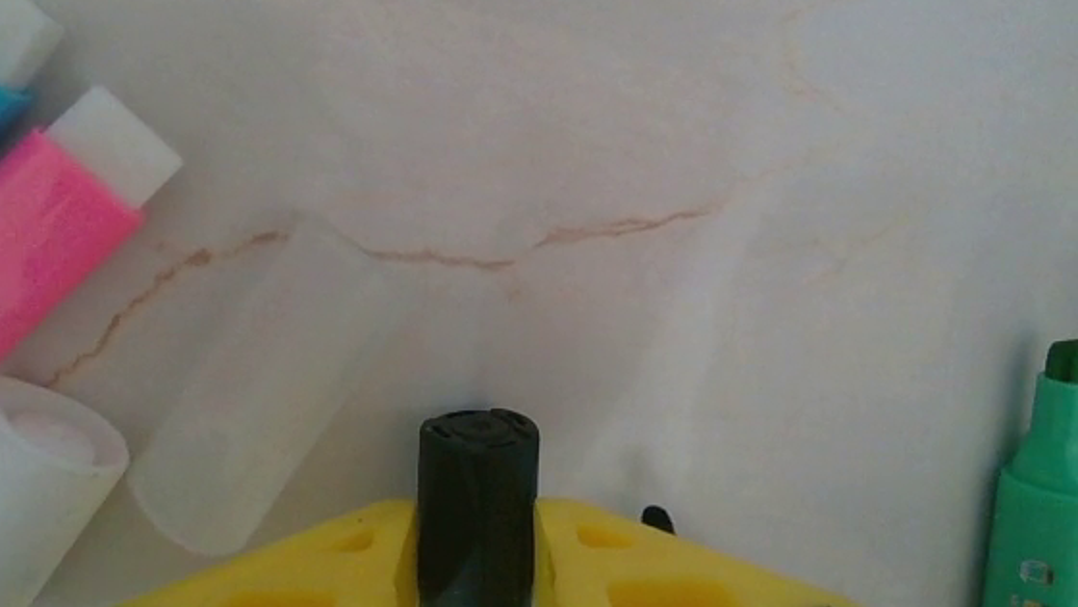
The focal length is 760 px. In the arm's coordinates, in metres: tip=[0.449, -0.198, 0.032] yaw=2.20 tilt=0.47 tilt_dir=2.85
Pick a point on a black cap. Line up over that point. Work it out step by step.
Black cap: at (476, 459)
Going straight down, the gripper lands at: (475, 537)
Offset right in the image: about -0.002 m
Offset up in the image: about 0.013 m
Image right, in the arm's axes = (cos(yaw), sin(yaw)) = (cos(2.20), sin(2.20)) = (-0.589, 0.808)
Image up, in the arm's axes = (-sin(yaw), cos(yaw)) = (-0.808, -0.589)
Move = offset right * image right + offset up * image up = -0.002 * (-0.589, 0.808) + 0.013 * (-0.808, -0.589) = (-0.009, -0.009) m
Target = tip + move = (0.449, -0.198) + (-0.009, -0.009) = (0.440, -0.207) m
Length of the move = sqrt((-0.009)^2 + (-0.009)^2) = 0.013 m
Lined up before the move (within 0.02 m)? 0.013 < 0.02, so yes
